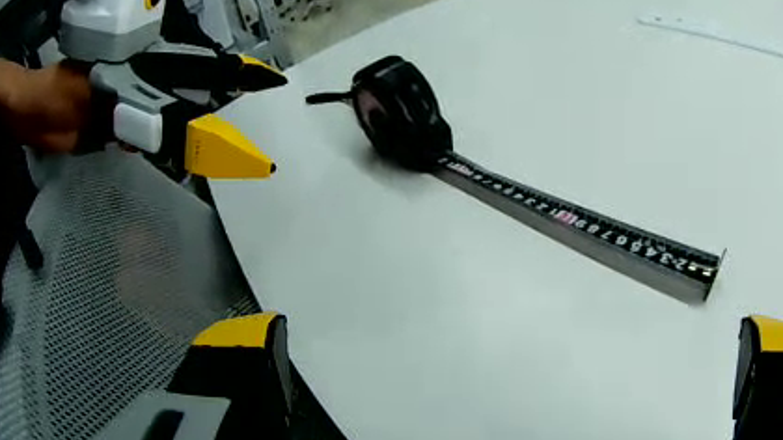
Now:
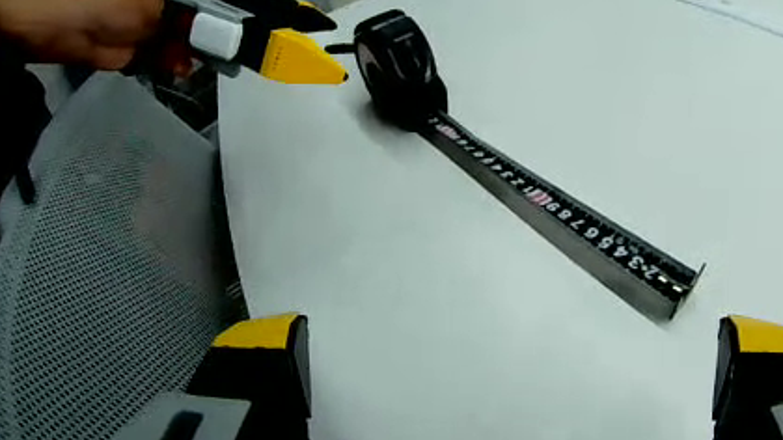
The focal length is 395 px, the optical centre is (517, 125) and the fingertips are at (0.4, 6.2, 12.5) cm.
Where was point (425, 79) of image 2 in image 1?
[431, 121]
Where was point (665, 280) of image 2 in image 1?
[694, 268]
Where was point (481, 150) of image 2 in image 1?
[498, 182]
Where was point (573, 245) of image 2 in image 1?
[606, 253]
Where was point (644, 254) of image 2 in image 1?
[671, 250]
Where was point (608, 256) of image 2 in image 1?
[641, 257]
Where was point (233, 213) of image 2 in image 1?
[253, 271]
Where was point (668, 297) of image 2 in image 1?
[701, 281]
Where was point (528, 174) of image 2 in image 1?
[549, 198]
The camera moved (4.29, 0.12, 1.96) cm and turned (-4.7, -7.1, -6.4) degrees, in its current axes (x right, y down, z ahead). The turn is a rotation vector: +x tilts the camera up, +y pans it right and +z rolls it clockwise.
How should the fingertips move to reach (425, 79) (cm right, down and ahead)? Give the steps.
In image 1: (431, 121)
Lens distortion: small
With the camera's turn undone = (431, 121) rotated by (4.7, 7.1, 6.4) degrees = (484, 82)
Disparity in x = 484 - 425 = 59 px
Pixels from centre = 484 - 517 = -33 px
Depth = (focal length · move right - pixels from centre · move ahead) / disparity = (395 · 4.29 - (-33) · 1.96) / 59 = (1694.55 - (-64.68)) / 59 = 1759.23 / 59 = 29.8 cm
Right of the camera ≈ -7.0 cm
Down from the camera ≈ -3.6 cm
From the fingertips = (right, down, depth) - fingertips = (-7.0, -3.6, 29.8) - (0.4, 6.2, 12.5) = (-7.4, -9.8, 17.3) cm
If I closed now, would that point be between the fingertips? no
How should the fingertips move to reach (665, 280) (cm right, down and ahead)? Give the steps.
In image 1: (694, 268)
Lens distortion: too large to triangulate
Depth ≈ 17.1 cm
Right of the camera ≈ 7.1 cm
Down from the camera ≈ 7.5 cm
From the fingertips = (right, down, depth) - fingertips = (7.1, 7.5, 17.1) - (0.4, 6.2, 12.5) = (6.7, 1.3, 4.6) cm
If I closed now, would that point be between the fingertips? no
